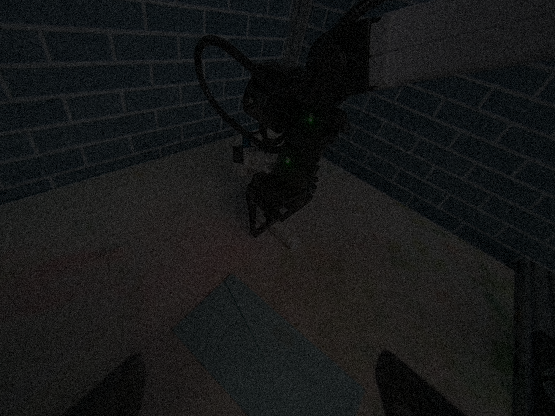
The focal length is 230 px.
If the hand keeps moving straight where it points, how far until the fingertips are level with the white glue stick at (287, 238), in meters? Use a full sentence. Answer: The along-axis distance from the fingertips to the white glue stick at (287, 238) works out to 0.306 m.
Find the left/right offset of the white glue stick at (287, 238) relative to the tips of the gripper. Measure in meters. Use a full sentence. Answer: The arm's lateral step to align the jaws with the white glue stick at (287, 238) is 0.057 m to the right.
